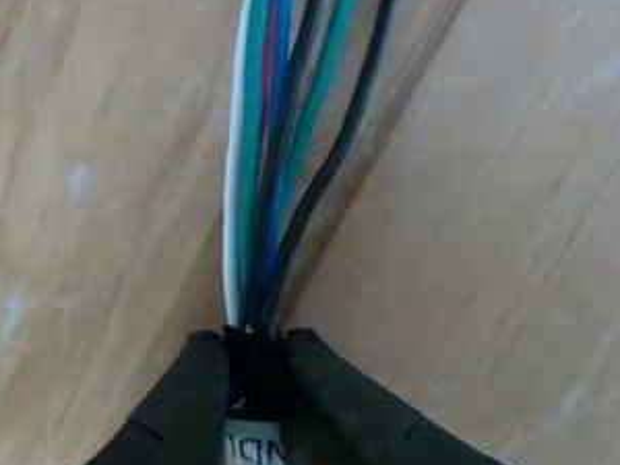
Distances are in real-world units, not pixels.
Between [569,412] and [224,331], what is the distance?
0.154 feet

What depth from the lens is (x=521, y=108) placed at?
8.7 centimetres

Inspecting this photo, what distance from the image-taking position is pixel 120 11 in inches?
3.28

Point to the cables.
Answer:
(290, 106)

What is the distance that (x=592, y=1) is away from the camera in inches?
3.40

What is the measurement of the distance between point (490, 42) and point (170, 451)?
0.198 feet

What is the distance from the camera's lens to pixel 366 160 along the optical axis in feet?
0.282

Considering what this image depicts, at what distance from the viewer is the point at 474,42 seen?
0.085 m

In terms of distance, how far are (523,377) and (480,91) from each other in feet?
0.123

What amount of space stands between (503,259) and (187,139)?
0.142 ft

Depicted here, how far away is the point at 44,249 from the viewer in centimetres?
8.3

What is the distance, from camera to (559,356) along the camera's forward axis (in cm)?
9.3

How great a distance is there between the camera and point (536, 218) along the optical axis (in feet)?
0.296

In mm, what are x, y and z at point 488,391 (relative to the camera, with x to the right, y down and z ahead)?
(23, 21, 93)

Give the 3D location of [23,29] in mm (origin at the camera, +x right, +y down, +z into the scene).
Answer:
(-37, -26, 83)
